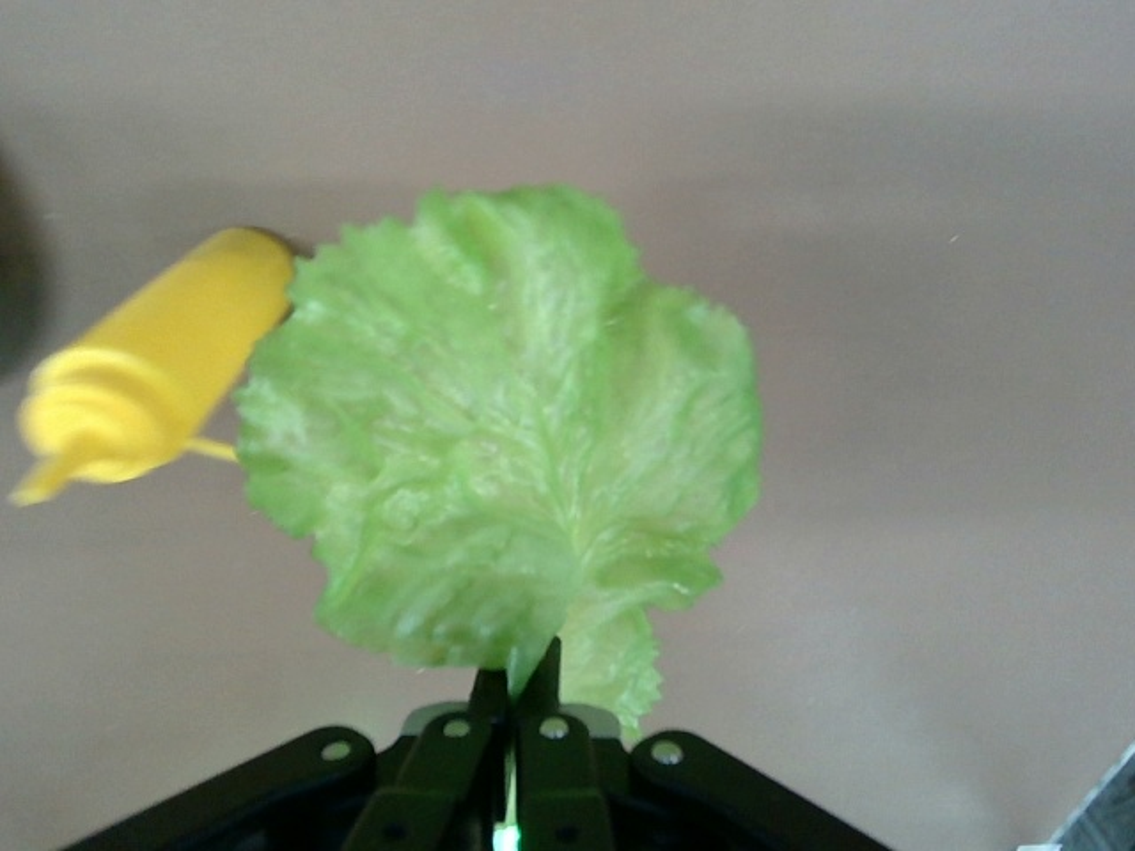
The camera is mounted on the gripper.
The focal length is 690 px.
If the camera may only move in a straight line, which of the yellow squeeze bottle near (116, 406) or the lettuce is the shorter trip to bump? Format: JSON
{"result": "the lettuce"}

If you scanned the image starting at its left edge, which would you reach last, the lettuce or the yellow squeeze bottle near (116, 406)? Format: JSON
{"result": "the lettuce"}

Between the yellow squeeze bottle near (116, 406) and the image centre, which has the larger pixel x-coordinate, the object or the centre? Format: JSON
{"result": "the centre"}

